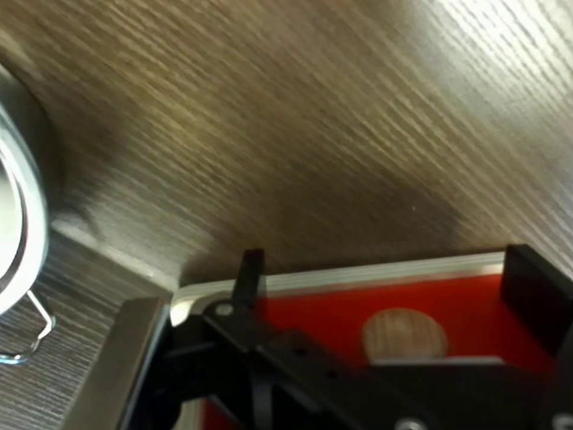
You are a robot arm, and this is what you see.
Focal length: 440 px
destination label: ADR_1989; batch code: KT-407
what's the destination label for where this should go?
the destination label is ADR_1989.
Need depth of point [375, 297] from the camera. Use cm.
The range from the camera to point [375, 297] is 16.3 centimeters.
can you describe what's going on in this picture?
a black gripper reaches in from the bottom of the frame, over a red panel with a pale border and a round wood-colored piece on it. around it is a brown wood-grain surface, with a shiny metal rim and a bit of bent wire at the left edge.
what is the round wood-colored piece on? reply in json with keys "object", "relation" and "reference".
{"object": "round wood-colored piece", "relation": "on", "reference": "red panel"}
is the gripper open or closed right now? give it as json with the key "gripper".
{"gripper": "open"}
